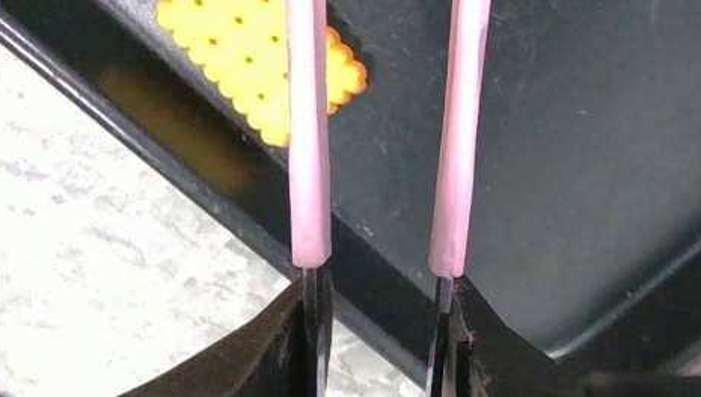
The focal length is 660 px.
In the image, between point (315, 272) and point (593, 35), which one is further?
point (593, 35)

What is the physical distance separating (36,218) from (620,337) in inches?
7.08

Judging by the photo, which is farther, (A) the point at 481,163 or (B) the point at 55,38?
(A) the point at 481,163

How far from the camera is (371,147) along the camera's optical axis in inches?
7.33

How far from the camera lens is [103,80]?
0.159 meters

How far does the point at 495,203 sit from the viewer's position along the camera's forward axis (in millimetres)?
193

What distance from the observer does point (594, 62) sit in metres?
0.177

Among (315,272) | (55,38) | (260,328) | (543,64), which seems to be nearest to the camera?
(260,328)

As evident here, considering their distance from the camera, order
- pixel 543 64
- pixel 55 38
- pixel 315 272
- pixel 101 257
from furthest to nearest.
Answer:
pixel 101 257 > pixel 543 64 > pixel 55 38 > pixel 315 272

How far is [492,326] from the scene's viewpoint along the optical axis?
0.107 meters

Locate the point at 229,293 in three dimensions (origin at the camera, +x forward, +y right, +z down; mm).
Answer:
(204, -36, 29)

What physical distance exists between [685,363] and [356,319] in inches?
3.92

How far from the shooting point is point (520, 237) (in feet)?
0.647

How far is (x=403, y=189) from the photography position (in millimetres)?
191

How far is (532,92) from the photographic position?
18.1cm

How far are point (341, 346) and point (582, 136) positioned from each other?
100mm

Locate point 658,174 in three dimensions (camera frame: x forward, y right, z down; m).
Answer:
(0.190, 0.093, -0.007)

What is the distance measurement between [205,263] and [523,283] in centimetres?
9.8

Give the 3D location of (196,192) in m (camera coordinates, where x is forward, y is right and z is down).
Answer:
(0.165, -0.037, -0.001)

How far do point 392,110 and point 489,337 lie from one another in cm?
9.5

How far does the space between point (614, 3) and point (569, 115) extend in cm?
3.2

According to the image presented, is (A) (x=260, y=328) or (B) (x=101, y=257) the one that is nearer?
(A) (x=260, y=328)

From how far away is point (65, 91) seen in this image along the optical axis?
15.6 cm
